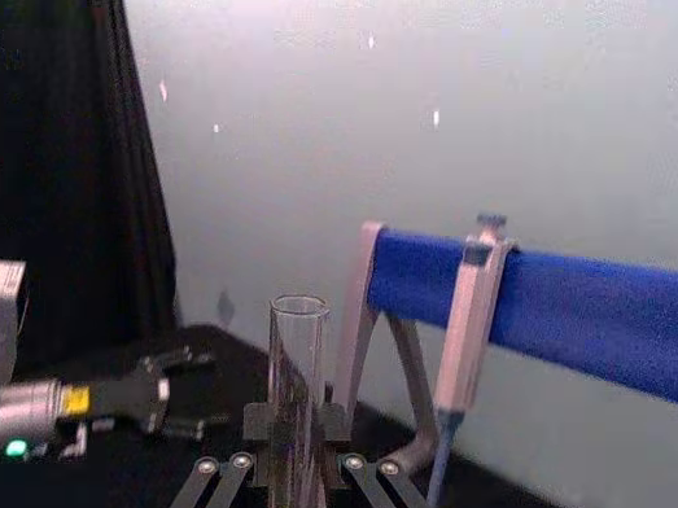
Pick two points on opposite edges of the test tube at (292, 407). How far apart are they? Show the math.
Physical span ≈ 1.3 cm
Endpoints: (270, 406), (318, 409)
Span in the image = √((318 − 270)² + (409 − 406)²) = 48 px
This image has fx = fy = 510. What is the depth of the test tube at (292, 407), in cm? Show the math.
Depth = focal length × physical span / span in the image = 510 × 1.3 / 48 = 13.8 cm
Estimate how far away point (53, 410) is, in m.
0.446
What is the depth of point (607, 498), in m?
0.444
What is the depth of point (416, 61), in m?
0.505
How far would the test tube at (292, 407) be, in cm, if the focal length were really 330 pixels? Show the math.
Depth = focal length × physical span / span in the image = 330 × 1.3 / 48 = 8.9 cm
